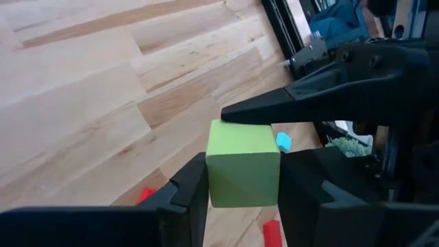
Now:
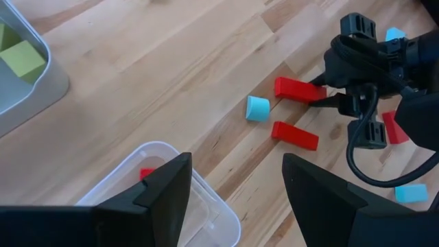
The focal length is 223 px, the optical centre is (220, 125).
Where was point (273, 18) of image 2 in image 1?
[154, 111]
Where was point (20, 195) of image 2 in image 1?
out of view
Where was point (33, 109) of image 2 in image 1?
out of view
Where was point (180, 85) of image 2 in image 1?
out of view
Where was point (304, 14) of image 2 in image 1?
[196, 109]
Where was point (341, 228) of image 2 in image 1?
on the gripper
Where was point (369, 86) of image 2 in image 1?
moved
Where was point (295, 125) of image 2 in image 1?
out of view
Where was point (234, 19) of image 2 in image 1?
[95, 107]
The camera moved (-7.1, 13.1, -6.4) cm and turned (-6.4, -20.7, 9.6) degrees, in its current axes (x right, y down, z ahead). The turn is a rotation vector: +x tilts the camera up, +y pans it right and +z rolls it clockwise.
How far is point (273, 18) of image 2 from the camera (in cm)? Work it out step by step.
Match in image 1: (154, 111)
Lens distortion: small
Without the rotation = (154, 111) rotated by (6.4, 20.7, -9.6) degrees = (232, 91)
Disparity in y = 91 - 18 = 73 px
Pixels from centre = 91 - 125 = -34 px
Depth = (focal length * move down - pixels from centre * move ahead) / disparity = (223 * 13.1 - (-34) * (-6.4)) / 73 = (2921.3 - 217.6) / 73 = 2703.7 / 73 = 37.0 cm
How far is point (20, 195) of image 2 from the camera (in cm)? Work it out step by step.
Match in image 1: out of view, so can't triangulate
Depth ~ 23.7 cm
